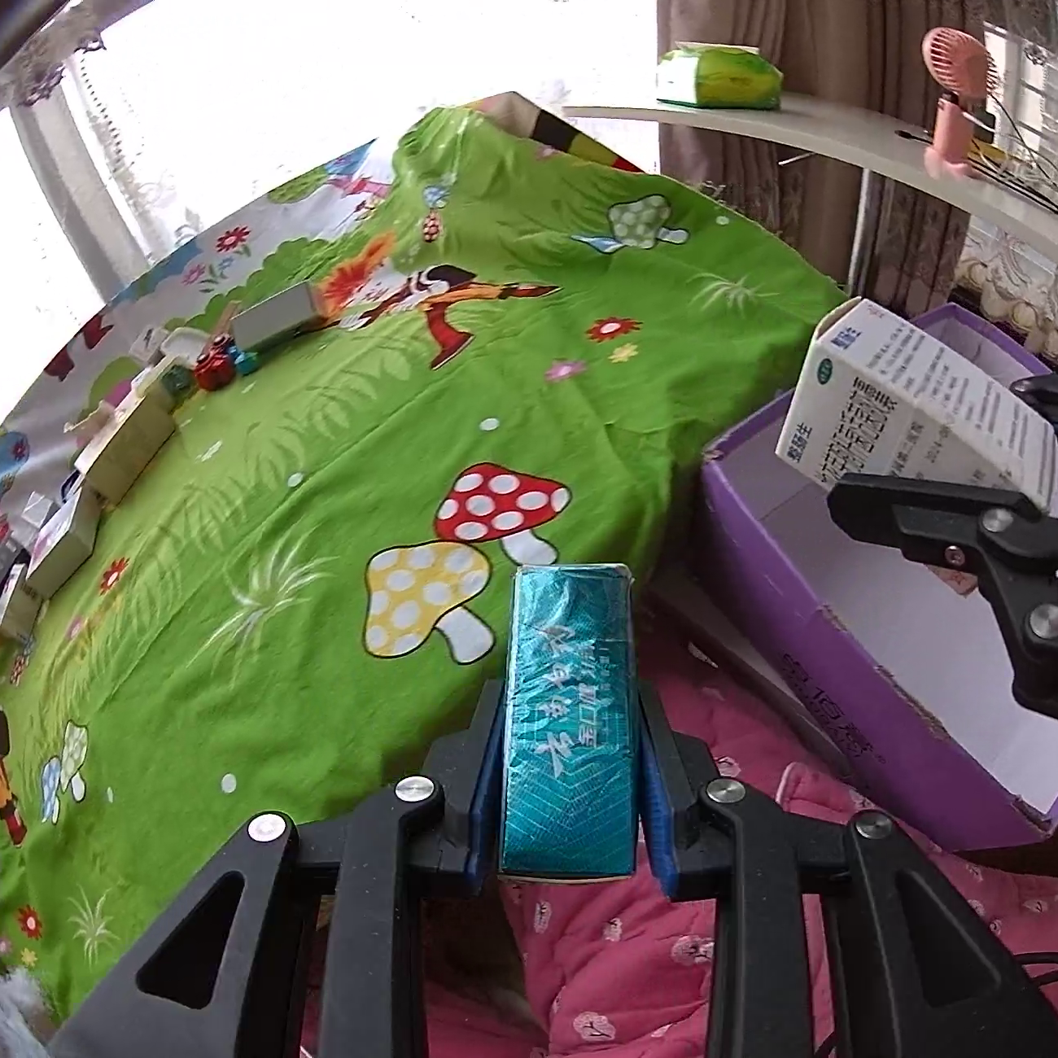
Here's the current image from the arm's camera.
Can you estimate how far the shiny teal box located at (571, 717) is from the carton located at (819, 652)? approximately 14.9 cm
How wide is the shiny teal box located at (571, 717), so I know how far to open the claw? approximately 2.6 cm
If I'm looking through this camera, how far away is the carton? approximately 19.5 cm
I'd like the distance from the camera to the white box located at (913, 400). approximately 8.9 cm
